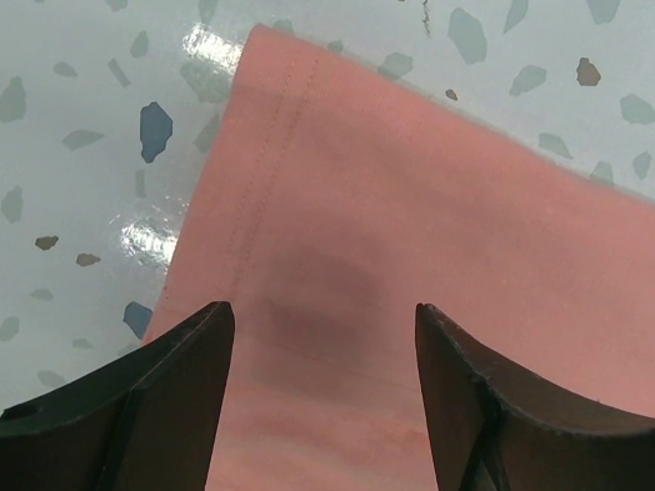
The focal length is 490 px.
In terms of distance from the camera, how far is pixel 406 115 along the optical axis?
7.04 inches

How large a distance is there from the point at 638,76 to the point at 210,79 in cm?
16.0

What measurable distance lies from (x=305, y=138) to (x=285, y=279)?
54 mm

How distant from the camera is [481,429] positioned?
0.257 ft

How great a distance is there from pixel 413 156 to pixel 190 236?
0.09 metres

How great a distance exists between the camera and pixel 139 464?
82 mm

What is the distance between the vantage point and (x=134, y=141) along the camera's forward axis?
7.20 inches

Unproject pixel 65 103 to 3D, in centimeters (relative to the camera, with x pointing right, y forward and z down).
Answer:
(-9.6, 18.1, -5.2)

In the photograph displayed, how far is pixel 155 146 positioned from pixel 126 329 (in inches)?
2.85

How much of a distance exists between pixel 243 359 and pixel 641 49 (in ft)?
0.63

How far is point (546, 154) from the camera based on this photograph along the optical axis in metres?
0.18

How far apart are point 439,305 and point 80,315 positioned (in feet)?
0.46

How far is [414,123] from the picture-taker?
0.18 metres

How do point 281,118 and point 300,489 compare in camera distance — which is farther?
point 300,489

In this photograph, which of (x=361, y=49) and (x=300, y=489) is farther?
(x=300, y=489)

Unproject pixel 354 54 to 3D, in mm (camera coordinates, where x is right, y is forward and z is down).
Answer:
(10, 176, -70)

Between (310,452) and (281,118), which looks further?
(310,452)

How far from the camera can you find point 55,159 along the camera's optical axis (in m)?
0.18

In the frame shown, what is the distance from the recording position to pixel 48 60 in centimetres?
17.8

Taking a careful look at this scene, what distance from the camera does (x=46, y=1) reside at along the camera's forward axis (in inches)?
6.88

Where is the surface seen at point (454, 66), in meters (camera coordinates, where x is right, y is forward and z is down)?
(0.047, 0.176, -0.066)
